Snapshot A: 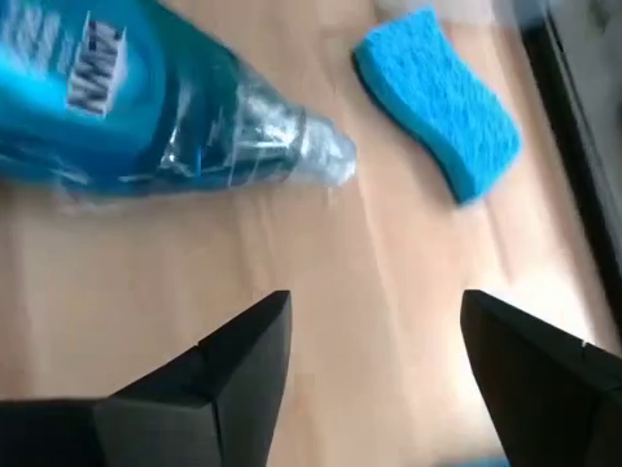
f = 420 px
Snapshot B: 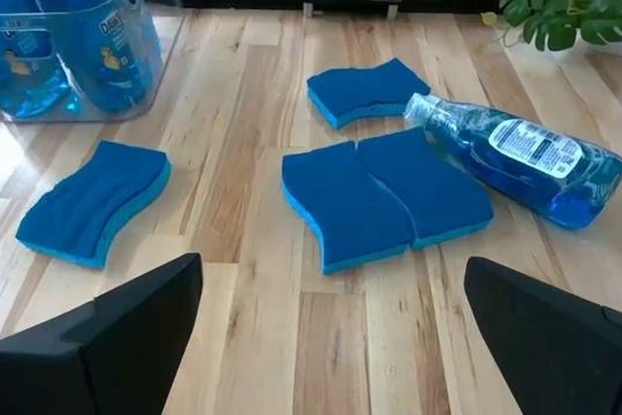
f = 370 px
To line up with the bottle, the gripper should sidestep right.
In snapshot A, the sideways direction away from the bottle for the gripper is right.
